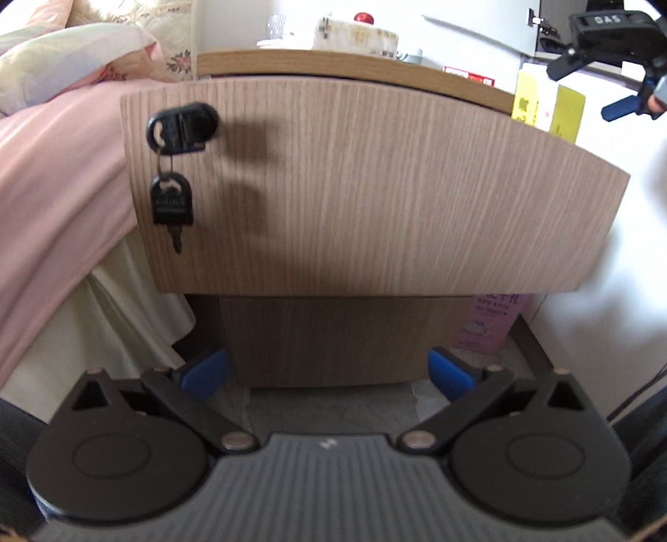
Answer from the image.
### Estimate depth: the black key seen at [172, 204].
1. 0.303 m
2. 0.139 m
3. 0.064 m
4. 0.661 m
2.

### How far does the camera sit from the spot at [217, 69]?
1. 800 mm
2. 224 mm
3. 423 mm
2.

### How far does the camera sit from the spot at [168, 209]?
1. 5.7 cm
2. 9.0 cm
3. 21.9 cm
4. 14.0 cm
4.

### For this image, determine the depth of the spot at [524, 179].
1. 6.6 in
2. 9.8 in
1.

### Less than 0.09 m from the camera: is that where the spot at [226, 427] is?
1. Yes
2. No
1.

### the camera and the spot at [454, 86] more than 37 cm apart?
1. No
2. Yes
1.

